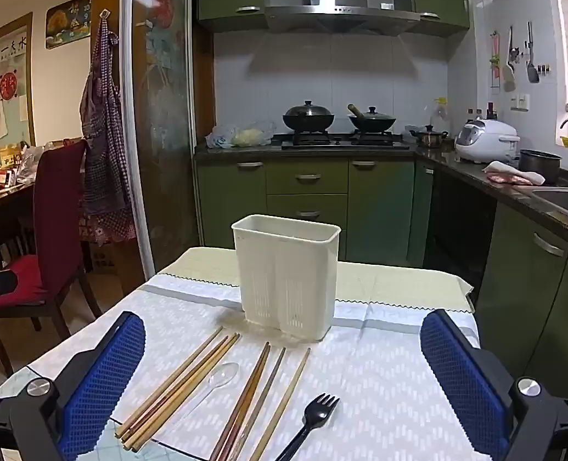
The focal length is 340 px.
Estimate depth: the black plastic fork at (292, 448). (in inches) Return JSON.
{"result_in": 12}
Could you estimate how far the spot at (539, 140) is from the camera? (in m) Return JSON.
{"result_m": 1.33}
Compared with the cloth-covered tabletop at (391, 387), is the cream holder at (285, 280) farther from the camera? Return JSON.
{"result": true}
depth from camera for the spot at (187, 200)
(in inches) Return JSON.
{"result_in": 74}
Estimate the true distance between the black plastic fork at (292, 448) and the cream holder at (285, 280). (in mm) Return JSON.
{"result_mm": 222}
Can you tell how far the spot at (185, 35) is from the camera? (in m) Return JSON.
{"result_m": 1.67}
